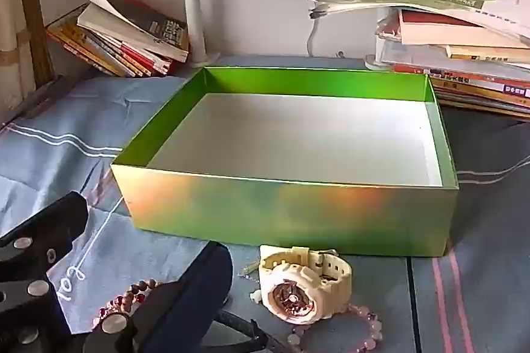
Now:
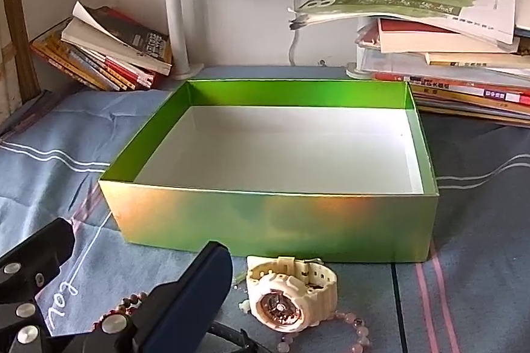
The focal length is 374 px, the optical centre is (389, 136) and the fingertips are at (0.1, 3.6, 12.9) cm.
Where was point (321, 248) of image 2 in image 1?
[336, 239]
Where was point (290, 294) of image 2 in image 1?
[303, 285]
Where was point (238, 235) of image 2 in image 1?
[252, 223]
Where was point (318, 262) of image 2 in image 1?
[333, 253]
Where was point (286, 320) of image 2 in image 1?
[298, 311]
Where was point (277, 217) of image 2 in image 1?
[291, 206]
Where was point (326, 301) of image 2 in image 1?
[340, 294]
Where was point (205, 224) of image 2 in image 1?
[217, 211]
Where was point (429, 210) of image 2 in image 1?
[448, 204]
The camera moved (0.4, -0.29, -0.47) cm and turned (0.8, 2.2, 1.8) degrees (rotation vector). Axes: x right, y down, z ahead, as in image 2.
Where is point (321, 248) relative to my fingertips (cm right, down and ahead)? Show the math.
Match in image 1: (336, 239)
Lens distortion: small
Without the rotation = (336, 239) rotated by (-0.8, -2.2, -1.8) degrees = (324, 247)
Shift in x = 324 - 321 = 3 px, too small to triangulate
Depth ~ 27.9 cm
Right of the camera ~ -5.3 cm
Down from the camera ~ 8.8 cm
From the fingertips = (right, down, depth) - fingertips = (-5.3, 8.8, 27.9) - (0.1, 3.6, 12.9) = (-5.4, 5.2, 15.0) cm
Between the fingers? no
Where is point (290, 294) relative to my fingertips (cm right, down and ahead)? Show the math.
Match in image 1: (303, 285)
Lens distortion: too large to triangulate
Depth ~ 21.3 cm
Right of the camera ~ -6.2 cm
Down from the camera ~ 9.9 cm
From the fingertips = (right, down, depth) - fingertips = (-6.2, 9.9, 21.3) - (0.1, 3.6, 12.9) = (-6.3, 6.3, 8.4) cm
Between the fingers? no
